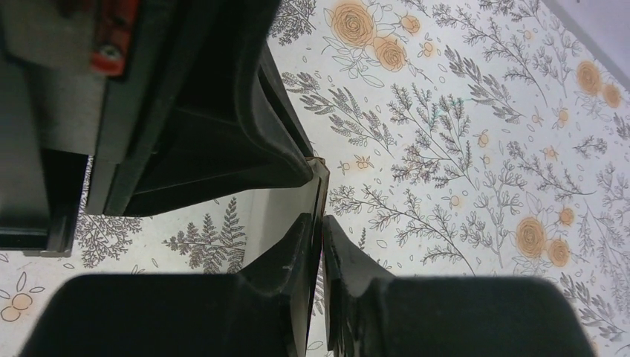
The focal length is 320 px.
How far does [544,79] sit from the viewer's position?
13.31 inches

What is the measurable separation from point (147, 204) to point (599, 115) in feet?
1.519

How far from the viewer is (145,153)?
6.7 cm

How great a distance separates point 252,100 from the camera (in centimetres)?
6.4

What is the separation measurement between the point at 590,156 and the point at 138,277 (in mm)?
453

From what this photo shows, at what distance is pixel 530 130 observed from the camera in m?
0.325

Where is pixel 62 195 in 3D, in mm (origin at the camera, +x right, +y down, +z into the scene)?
(-64, 3, 80)

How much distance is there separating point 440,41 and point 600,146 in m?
0.232

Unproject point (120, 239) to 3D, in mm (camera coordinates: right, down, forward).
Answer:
(-126, 37, 203)

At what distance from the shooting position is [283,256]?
0.092m

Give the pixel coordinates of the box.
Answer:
[271,216]

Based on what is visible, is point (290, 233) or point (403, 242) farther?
point (403, 242)

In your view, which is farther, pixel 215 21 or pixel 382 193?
pixel 382 193

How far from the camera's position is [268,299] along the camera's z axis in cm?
5.1

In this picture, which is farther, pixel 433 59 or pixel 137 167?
pixel 433 59

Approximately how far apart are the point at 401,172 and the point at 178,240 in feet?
0.590

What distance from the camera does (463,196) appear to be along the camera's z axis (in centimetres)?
29.1

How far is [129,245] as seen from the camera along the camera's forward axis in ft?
0.670
